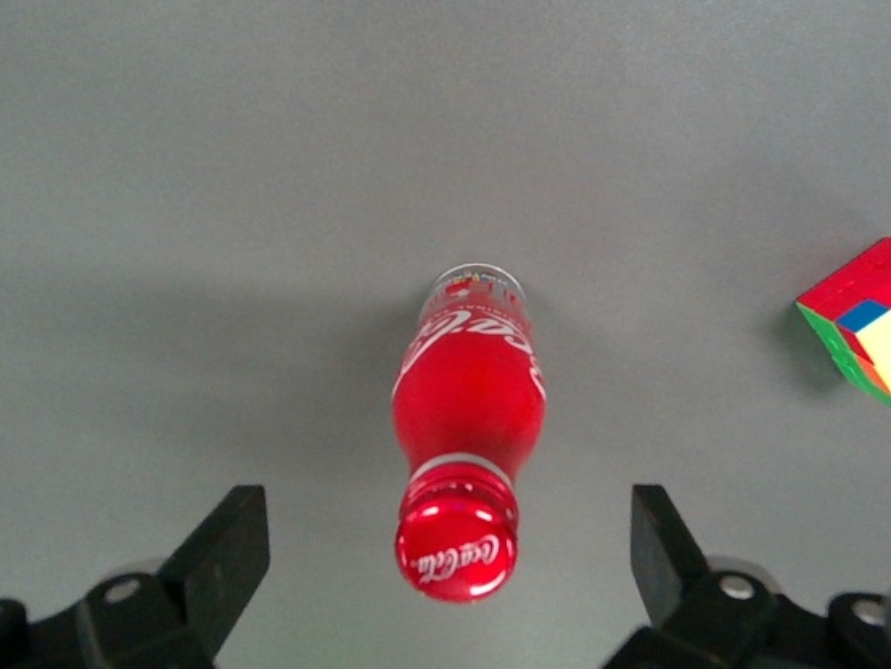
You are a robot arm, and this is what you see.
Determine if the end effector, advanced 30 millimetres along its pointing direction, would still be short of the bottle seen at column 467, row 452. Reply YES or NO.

NO

